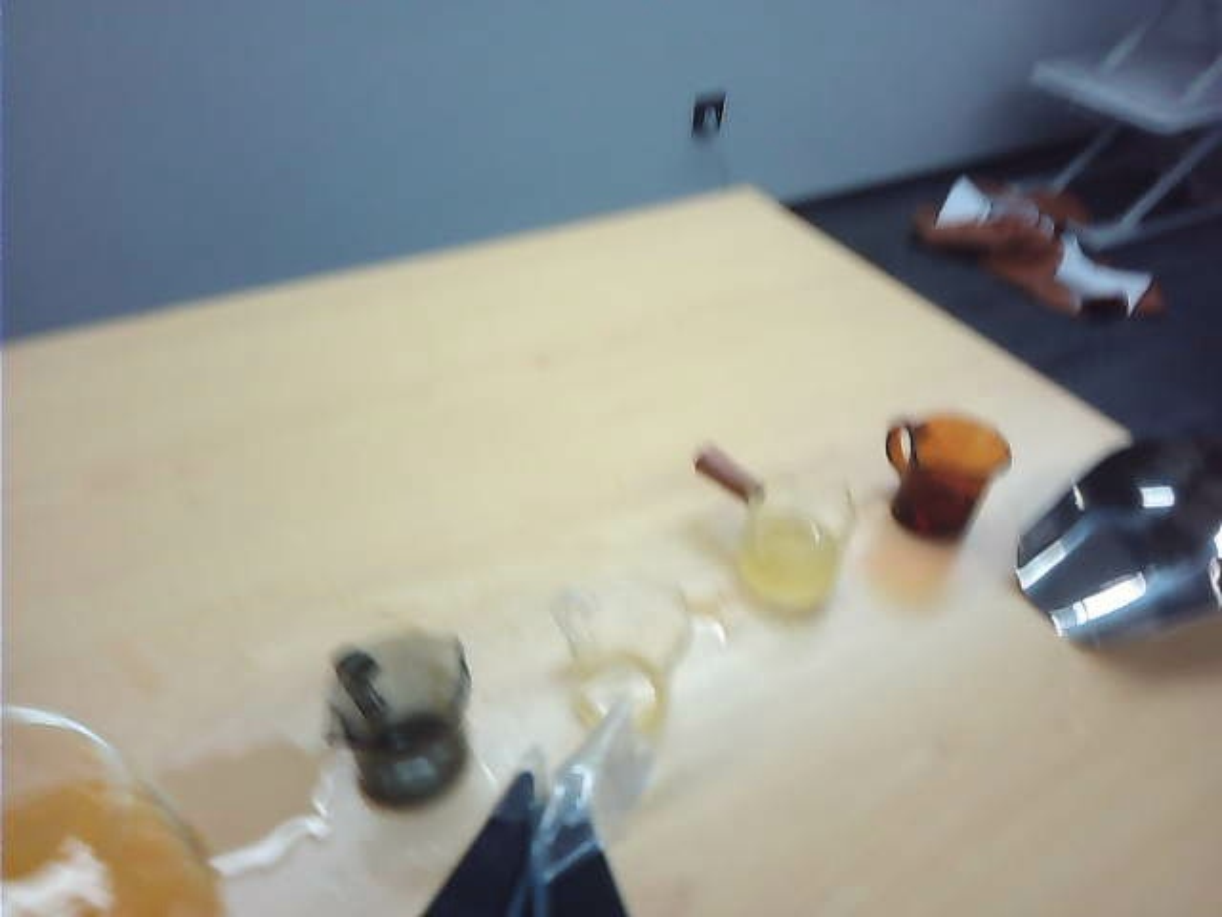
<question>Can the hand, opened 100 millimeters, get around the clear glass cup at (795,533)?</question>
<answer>yes</answer>
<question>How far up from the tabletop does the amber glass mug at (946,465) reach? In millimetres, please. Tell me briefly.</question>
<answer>It's 56 millimeters tall.</answer>
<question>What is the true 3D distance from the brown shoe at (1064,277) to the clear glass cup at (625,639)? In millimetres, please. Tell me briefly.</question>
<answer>Close to 2339 millimeters.</answer>
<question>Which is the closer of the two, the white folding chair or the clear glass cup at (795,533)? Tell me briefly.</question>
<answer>It looks like the clear glass cup is nearer.</answer>
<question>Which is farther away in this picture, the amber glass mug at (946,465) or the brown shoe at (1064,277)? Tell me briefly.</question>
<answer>That would be the brown shoe.</answer>
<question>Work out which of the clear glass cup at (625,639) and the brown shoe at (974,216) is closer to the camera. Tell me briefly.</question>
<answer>The clear glass cup.</answer>
